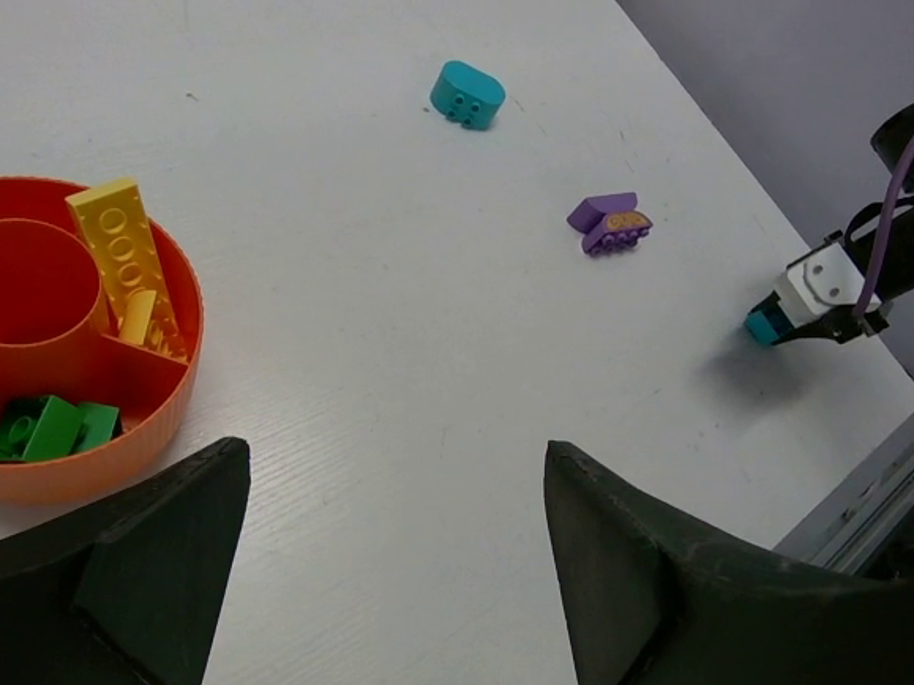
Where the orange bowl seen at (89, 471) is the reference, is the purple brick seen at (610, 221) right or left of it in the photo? right
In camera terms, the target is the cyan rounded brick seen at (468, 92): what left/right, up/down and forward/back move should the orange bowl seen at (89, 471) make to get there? 19.6 cm to the right / 29.9 cm up / 26.9 cm forward
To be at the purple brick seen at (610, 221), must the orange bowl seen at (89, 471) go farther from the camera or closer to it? farther
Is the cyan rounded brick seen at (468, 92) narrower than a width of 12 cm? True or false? true
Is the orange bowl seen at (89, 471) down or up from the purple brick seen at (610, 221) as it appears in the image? down
